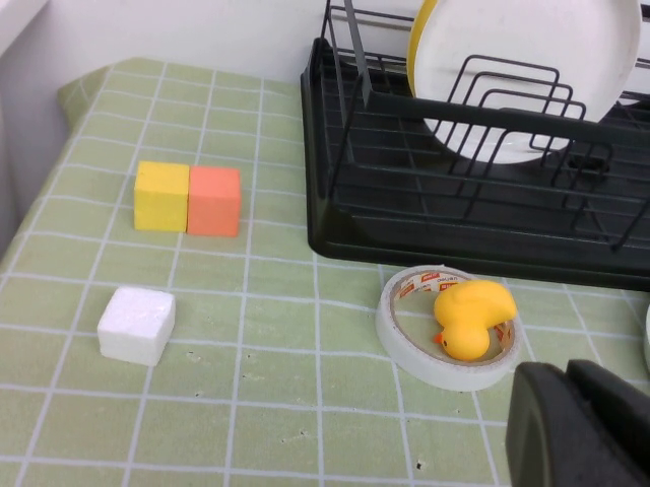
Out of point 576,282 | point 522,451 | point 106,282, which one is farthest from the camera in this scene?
point 576,282

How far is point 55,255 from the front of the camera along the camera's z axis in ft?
1.376

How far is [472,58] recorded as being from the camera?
1.784 feet

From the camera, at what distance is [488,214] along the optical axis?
0.506 meters

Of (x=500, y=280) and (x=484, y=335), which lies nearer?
(x=484, y=335)

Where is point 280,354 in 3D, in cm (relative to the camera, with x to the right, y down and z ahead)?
(-2.6, 6.5, 38.7)

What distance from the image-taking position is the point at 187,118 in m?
0.588

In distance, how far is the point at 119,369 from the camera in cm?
35.8

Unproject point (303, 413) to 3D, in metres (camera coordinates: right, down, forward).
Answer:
(-0.011, 0.094, 0.357)

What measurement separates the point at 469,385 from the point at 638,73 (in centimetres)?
51.7

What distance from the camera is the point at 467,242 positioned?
469 millimetres

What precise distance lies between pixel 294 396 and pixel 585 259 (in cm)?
26.2

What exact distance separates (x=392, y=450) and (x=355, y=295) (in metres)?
0.122

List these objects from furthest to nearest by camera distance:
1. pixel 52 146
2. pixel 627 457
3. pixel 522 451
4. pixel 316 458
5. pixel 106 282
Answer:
pixel 52 146
pixel 106 282
pixel 316 458
pixel 522 451
pixel 627 457

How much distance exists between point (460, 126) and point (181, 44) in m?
0.315

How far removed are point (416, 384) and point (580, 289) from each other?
0.603 feet

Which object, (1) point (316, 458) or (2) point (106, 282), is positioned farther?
(2) point (106, 282)

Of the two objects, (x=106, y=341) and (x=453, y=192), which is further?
(x=453, y=192)

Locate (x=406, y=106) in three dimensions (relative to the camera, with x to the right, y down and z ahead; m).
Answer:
(0.053, -0.092, 0.387)

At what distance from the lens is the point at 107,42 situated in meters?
0.662

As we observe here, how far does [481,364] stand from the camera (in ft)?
1.264

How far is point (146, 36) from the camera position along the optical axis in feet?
2.161

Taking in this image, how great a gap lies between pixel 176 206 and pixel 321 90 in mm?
247
